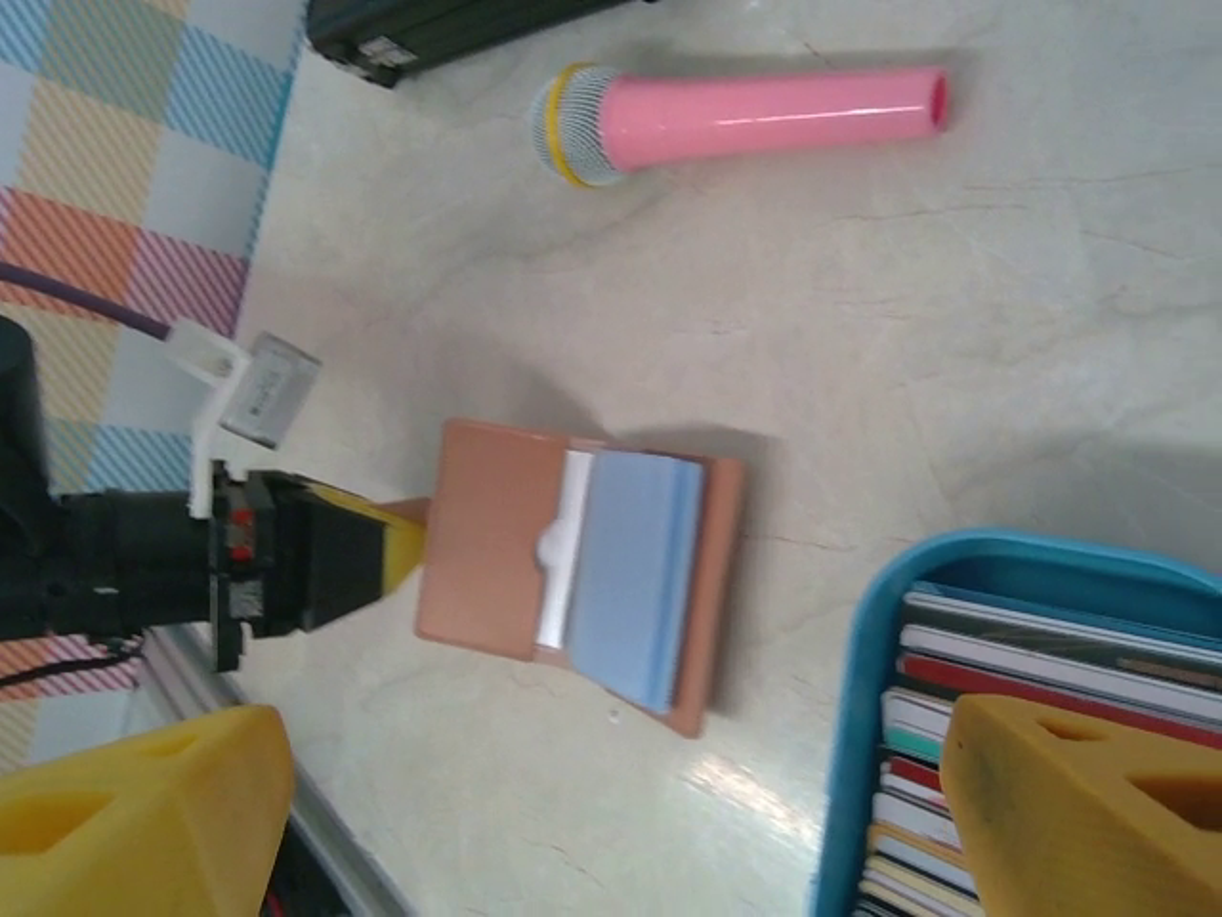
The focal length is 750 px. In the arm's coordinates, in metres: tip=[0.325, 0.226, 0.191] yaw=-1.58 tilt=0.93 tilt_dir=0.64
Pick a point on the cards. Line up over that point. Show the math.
Cards: pixel (1041, 660)
Going straight down, the gripper lands at: (962, 683)
Gap right in the picture ~ 0.021 m
Gap up in the picture ~ 0.006 m
Picture right, in the arm's axes = (cos(yaw), sin(yaw)) = (cos(-1.58), sin(-1.58)) = (-0.009, -1.000)
Picture up, in the arm's axes = (-sin(yaw), cos(yaw)) = (1.000, -0.009)
Move = gap right * picture right + gap up * picture up = 0.021 * (-0.009, -1.000) + 0.006 * (1.000, -0.009) = (0.006, -0.021) m
New position = tip + move = (0.325, 0.226) + (0.006, -0.021) = (0.331, 0.205) m
Distance to move = sqrt(0.006**2 + (-0.021)**2) = 0.022 m
Already lined up (within 0.02 m)? 0.022 >= 0.02, so no
